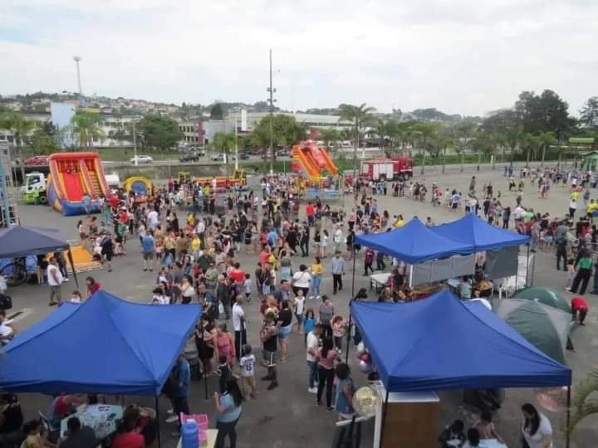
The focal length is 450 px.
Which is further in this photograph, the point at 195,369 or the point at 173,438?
the point at 195,369

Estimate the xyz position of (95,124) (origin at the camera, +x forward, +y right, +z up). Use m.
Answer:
(54.41, -24.48, 11.96)

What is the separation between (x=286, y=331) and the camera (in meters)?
8.90

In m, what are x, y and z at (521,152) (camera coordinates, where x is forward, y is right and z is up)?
(74.44, 36.64, 11.85)

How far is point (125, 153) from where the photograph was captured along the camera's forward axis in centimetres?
7194

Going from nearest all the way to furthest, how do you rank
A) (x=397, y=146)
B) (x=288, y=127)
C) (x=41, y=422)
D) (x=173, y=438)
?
(x=41, y=422) < (x=173, y=438) < (x=288, y=127) < (x=397, y=146)

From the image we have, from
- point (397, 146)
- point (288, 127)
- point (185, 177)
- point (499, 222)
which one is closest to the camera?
point (499, 222)

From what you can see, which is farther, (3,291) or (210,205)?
(210,205)

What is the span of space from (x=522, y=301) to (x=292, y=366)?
474 centimetres

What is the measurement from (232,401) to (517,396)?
211 inches

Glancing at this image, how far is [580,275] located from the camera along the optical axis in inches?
520

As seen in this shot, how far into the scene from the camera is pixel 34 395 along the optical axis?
8.06m

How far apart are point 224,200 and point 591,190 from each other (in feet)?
99.6

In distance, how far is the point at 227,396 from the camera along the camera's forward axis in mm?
6074

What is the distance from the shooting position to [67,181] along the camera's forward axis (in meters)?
26.7

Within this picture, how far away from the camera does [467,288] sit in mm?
11766

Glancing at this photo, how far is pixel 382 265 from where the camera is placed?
15.8 m

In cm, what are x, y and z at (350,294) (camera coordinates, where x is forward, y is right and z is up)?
(1330, 153, -209)

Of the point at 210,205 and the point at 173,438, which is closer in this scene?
the point at 173,438

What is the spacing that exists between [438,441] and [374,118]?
46.8m

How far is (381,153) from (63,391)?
213 ft

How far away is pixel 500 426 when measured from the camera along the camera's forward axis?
7293mm

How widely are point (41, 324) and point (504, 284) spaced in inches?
457
